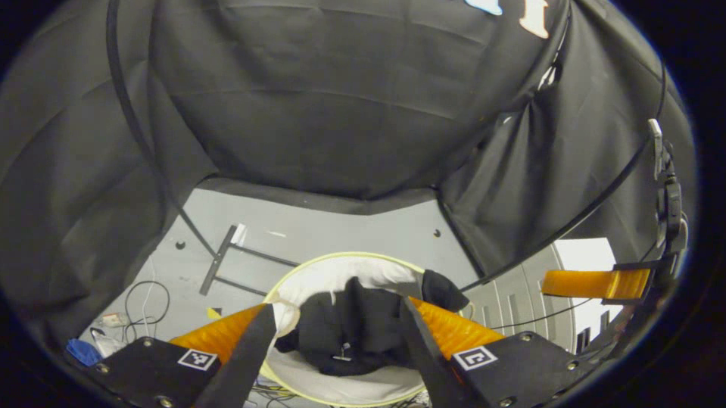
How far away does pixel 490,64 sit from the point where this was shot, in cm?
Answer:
66.0 centimeters
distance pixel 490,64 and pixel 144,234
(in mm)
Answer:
1492 millimeters
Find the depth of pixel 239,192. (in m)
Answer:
0.949 meters
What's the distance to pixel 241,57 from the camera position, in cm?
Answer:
57.0 centimeters
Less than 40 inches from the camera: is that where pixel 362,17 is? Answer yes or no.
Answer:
yes
